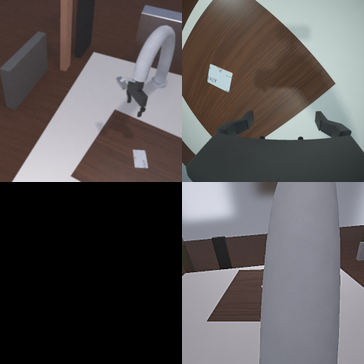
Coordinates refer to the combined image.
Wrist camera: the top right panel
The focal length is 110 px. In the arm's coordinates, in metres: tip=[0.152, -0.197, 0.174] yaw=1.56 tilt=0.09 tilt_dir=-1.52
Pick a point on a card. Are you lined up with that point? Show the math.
Card: pixel (220, 77)
Spot straight below the gripper: (289, 97)
Gap right in the image ≈ -0.186 m
Gap up in the image ≈ 0.046 m
Image right, in the arm's axes = (cos(yaw), sin(yaw)) = (cos(1.56), sin(1.56)) = (0.011, 1.000)
Image up, in the arm's axes = (-sin(yaw), cos(yaw)) = (-1.000, 0.011)
Move = gap right · image right + gap up · image up = -0.186 · (0.011, 1.000) + 0.046 · (-1.000, 0.011) = (-0.048, -0.185) m
Target = tip + move = (0.152, -0.197) + (-0.048, -0.185) = (0.104, -0.382) m
Length of the move = √((-0.048)² + (-0.185)²) = 0.191 m
Lined up (within 0.02 m)? 0.191 ≥ 0.02, so no
